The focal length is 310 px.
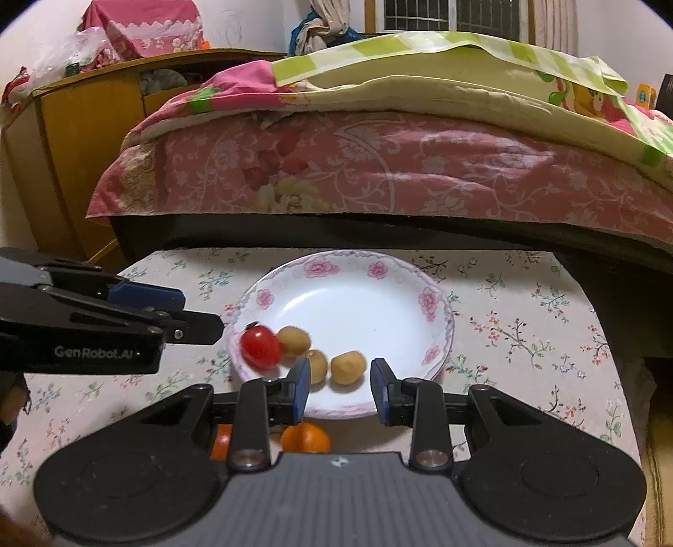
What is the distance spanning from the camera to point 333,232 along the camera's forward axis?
1.119 feet

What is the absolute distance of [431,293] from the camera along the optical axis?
10.48 inches

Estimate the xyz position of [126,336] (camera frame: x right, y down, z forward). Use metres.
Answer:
(-0.080, 0.016, 0.095)

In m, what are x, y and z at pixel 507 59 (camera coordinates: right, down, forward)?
(0.213, -0.299, 0.276)

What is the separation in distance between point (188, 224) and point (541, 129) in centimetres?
44.7

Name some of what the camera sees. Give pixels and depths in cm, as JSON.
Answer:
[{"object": "cream floral tablecloth", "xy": [526, 320], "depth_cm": 26.6}, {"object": "orange round citrus", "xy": [306, 438], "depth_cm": 17.4}]

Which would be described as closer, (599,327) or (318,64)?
(599,327)

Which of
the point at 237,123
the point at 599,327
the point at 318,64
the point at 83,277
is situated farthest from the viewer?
the point at 237,123

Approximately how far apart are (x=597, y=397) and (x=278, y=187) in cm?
37.9

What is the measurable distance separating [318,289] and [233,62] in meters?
1.28

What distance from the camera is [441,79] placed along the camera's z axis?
0.796 feet

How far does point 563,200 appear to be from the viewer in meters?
0.25

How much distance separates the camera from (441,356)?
0.21m

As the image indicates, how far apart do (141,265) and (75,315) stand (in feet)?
1.14

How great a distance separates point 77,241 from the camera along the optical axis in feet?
2.01

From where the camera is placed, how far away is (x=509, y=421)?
0.07 metres

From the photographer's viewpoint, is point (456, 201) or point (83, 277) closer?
point (83, 277)

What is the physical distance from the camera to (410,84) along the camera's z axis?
25.1cm
